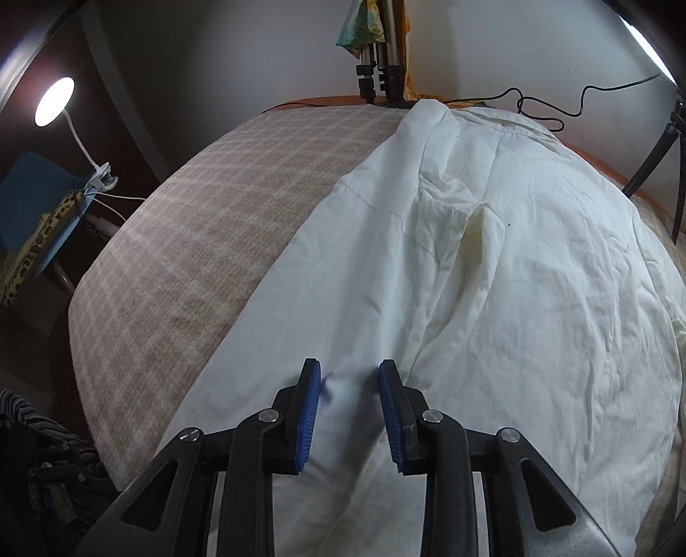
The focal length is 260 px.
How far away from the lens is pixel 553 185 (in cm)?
17.4

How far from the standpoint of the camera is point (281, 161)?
0.273m

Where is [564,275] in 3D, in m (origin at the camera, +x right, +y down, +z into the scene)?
(0.144, -0.014, 0.127)

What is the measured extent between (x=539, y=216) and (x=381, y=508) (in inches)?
8.66

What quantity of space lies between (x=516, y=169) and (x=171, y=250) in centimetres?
35.1

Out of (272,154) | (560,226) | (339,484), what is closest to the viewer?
(339,484)

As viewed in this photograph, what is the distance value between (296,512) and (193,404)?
0.275ft

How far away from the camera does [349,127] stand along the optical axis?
11.76 inches

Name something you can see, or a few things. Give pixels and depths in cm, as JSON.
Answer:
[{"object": "tripod legs", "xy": [380, 73], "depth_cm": 31.0}, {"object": "checked blanket", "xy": [206, 240], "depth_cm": 21.8}]

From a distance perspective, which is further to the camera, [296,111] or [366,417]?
[296,111]

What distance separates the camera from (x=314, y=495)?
0.316 ft

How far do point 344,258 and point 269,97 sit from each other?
649 mm

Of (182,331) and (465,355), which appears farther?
(182,331)

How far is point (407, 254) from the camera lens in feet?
0.488

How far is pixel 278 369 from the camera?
128 millimetres

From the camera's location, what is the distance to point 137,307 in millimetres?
192

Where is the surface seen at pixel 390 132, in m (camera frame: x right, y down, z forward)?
(0.056, -0.202, 0.273)

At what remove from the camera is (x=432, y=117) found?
0.226 metres
